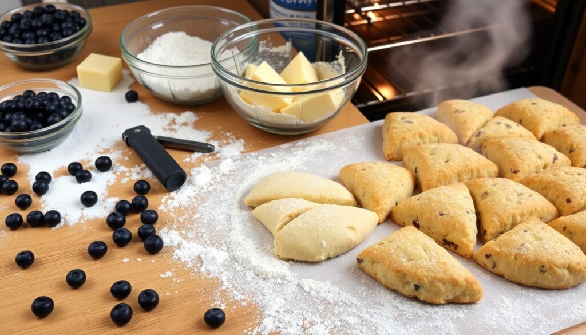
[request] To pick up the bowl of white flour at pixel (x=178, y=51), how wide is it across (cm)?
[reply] 14.9
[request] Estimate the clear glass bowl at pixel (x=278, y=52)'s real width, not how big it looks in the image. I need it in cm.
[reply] 16.4
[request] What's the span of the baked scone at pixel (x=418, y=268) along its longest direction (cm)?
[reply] 11.1
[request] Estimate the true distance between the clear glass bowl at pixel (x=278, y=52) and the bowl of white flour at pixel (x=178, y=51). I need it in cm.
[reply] 11.8
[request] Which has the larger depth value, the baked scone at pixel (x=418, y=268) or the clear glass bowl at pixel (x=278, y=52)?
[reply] clear glass bowl
